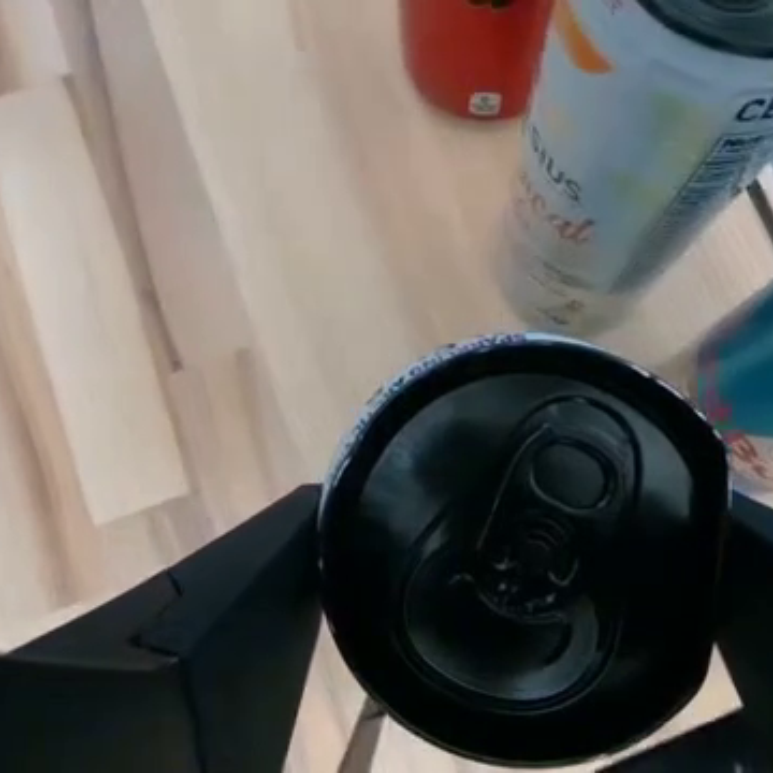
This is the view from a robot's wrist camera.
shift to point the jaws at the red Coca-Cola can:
left: 0cm, then up: 8cm
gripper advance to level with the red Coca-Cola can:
15cm
